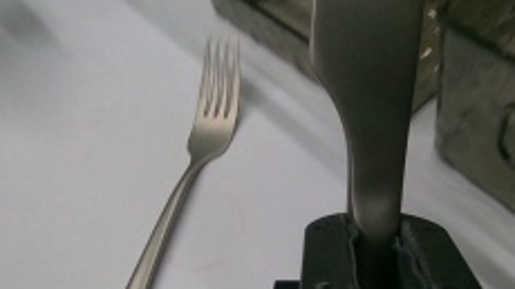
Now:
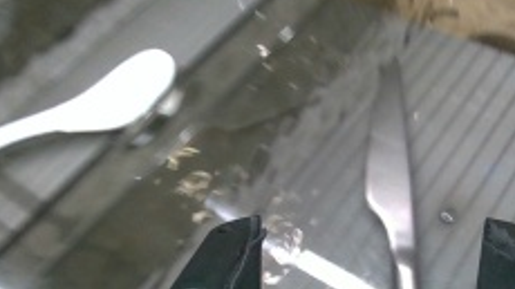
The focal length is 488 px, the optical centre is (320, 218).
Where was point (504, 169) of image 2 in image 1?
out of view
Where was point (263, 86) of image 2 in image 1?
out of view
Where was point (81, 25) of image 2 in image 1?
out of view
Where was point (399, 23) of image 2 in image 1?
out of view
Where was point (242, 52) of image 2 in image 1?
out of view
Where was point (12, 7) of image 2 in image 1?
out of view
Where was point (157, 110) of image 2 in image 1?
out of view
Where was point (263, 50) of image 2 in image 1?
out of view
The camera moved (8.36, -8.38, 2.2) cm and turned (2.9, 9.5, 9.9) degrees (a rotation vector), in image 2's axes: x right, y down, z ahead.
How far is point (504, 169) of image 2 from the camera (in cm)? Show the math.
In image 1: out of view, so can't triangulate
Depth ≈ 23.2 cm
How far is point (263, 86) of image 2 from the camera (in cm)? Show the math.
In image 1: out of view, so can't triangulate
Depth ≈ 19.9 cm
